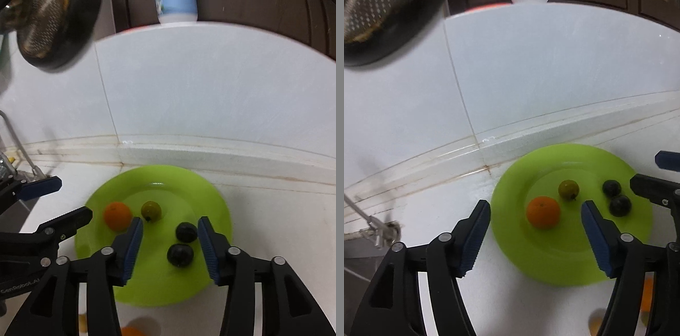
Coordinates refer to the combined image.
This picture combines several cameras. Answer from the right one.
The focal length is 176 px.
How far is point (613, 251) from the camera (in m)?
0.067
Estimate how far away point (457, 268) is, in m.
0.062
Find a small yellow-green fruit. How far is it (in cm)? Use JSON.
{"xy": [569, 189], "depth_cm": 22.3}
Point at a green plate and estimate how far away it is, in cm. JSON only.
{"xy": [638, 222], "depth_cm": 18.7}
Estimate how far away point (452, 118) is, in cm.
23.4
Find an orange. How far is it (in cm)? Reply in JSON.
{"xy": [543, 211], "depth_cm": 19.2}
